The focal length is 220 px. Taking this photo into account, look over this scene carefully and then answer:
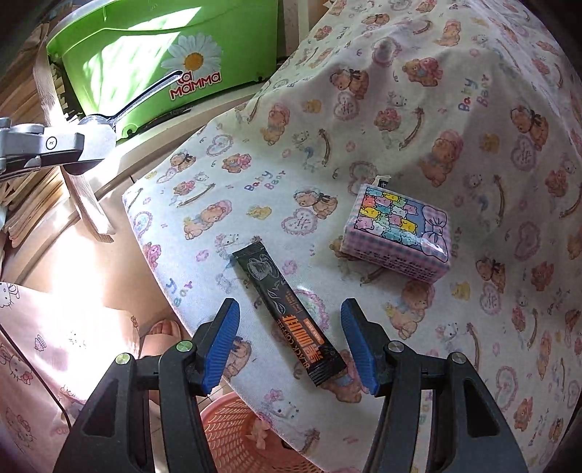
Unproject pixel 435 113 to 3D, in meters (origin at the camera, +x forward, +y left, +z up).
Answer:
(0.126, -0.115, 0.105)

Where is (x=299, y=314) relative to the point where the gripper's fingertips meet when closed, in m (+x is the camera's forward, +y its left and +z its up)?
(-0.008, -0.004, -0.003)

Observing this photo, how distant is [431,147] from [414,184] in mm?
36

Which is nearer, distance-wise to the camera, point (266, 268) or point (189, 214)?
point (266, 268)

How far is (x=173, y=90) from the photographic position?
0.890ft

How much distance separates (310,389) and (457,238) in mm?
160

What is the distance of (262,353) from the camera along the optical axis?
11.4cm

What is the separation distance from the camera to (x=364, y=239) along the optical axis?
12.9 centimetres

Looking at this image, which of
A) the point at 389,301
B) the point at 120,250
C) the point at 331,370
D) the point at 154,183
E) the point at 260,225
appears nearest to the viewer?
the point at 331,370

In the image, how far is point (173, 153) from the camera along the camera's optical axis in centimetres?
23.6

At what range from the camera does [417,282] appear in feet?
0.44

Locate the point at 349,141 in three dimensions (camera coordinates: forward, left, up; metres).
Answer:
(0.186, -0.055, 0.096)

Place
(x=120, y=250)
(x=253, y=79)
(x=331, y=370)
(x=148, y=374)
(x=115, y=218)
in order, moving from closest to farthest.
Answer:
(x=148, y=374) < (x=331, y=370) < (x=115, y=218) < (x=120, y=250) < (x=253, y=79)

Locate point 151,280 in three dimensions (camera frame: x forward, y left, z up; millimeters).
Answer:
(426, 310, -79)

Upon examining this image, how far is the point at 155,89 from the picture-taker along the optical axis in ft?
0.35

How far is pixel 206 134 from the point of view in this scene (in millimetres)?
241

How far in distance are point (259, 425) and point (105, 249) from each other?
1.585ft

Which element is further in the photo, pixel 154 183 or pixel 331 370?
pixel 154 183

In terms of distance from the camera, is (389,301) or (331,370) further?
(389,301)

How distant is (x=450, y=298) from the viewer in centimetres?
12.5

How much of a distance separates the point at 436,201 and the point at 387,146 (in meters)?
0.06

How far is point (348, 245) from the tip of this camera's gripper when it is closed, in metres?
0.05

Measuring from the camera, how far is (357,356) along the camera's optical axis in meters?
0.09

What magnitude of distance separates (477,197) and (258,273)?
0.587ft

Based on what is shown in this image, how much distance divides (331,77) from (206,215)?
17.1 centimetres

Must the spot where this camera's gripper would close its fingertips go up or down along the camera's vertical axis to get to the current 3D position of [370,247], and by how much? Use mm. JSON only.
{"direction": "up", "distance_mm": 35}

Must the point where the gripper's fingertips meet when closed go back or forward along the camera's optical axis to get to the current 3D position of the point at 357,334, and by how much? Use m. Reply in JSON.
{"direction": "back", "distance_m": 0.040}
